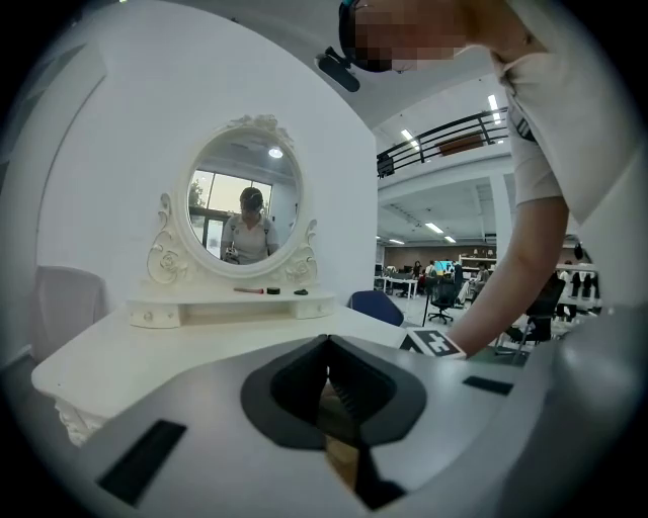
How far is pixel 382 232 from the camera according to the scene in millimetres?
5081

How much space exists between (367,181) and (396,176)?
2317mm

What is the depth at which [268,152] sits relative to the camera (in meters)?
0.553

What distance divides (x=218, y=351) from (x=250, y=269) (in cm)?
30.4

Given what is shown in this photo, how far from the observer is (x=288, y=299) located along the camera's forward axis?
1.646 ft

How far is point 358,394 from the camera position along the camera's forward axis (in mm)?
70

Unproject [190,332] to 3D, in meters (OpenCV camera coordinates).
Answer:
(-0.384, 0.210, 0.330)

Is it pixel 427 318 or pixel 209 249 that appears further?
pixel 427 318

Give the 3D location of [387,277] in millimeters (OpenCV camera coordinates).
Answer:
(2211, 667, 5198)

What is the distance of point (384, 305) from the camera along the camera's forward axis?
0.889m

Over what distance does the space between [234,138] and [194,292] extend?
0.599 m

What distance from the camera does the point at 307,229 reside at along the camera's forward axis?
0.653 meters

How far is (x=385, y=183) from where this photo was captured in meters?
2.841

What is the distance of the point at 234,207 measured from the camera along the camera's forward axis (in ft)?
1.686

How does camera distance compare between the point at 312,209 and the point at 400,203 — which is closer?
the point at 312,209

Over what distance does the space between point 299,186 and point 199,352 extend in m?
0.674

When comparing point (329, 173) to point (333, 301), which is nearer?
point (333, 301)

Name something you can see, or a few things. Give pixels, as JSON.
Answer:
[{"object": "oval mirror", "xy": [244, 208]}]
